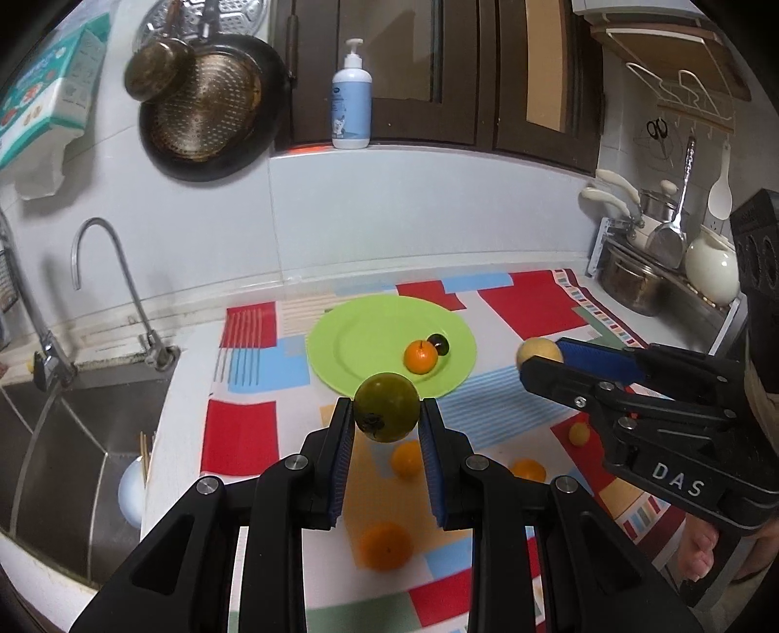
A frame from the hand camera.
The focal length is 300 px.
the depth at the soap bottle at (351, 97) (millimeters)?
330 mm

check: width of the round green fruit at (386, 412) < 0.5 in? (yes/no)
no

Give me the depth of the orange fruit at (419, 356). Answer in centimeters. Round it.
34 cm

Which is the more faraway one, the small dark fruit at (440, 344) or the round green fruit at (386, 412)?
the small dark fruit

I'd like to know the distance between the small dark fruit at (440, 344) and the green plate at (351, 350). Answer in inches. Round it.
5 in

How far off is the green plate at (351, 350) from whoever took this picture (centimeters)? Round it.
39 cm

